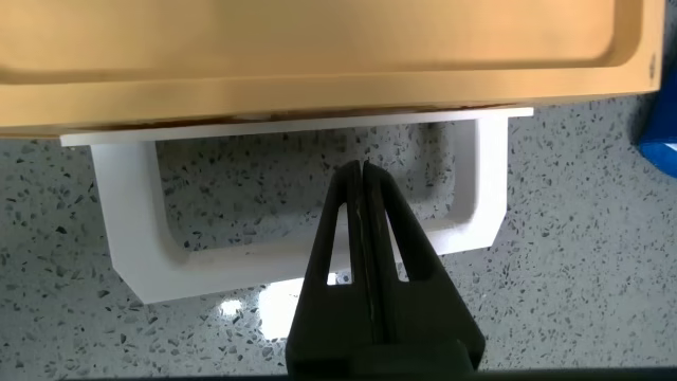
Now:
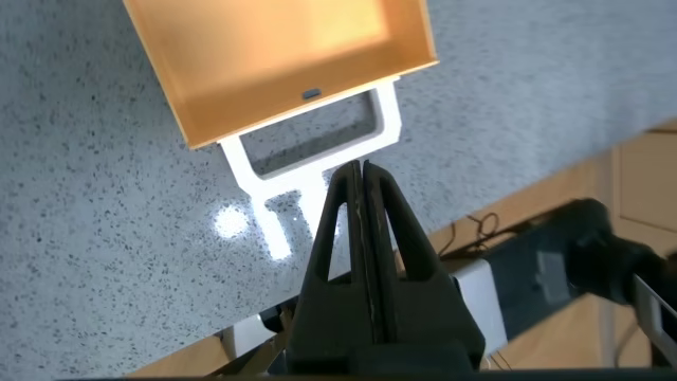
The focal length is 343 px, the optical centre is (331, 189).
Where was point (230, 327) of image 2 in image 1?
out of view
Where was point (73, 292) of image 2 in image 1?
out of view
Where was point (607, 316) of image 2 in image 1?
out of view
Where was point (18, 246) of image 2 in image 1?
out of view
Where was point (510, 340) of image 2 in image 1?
out of view
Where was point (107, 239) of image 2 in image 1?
out of view
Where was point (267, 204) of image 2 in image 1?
out of view
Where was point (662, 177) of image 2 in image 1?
out of view
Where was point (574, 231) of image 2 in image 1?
out of view
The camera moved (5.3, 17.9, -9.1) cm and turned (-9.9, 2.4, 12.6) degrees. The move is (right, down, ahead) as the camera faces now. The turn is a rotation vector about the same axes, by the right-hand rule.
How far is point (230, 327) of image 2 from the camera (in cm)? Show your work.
In image 1: out of view, so can't triangulate
Depth by eye ≈ 33.5 cm
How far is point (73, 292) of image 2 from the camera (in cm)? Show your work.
In image 1: out of view, so can't triangulate
Depth by eye ≈ 27.1 cm
